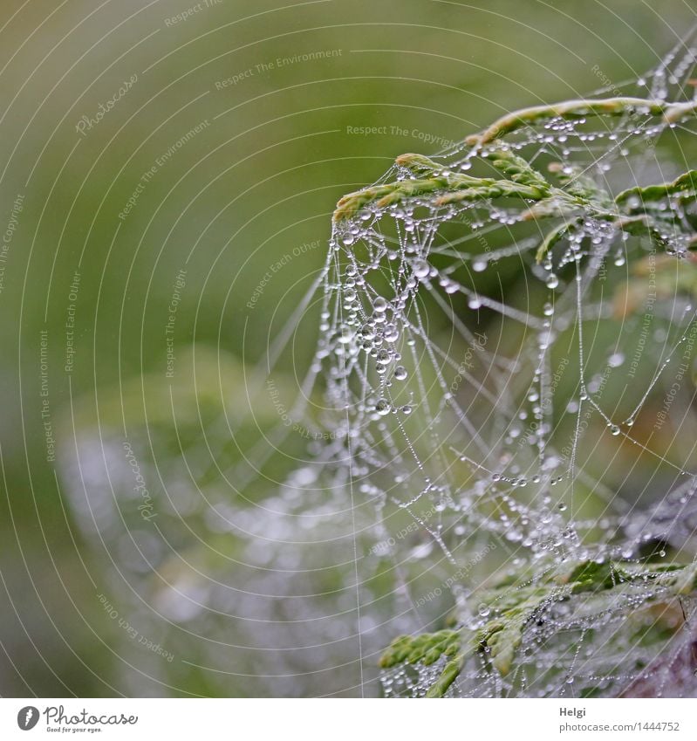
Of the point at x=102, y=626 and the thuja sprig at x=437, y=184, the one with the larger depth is the point at x=102, y=626.
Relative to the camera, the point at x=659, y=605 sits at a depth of 144mm.
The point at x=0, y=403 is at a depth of 160mm.
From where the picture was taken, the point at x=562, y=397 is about 161mm away.
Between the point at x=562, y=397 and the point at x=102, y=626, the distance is 81mm.
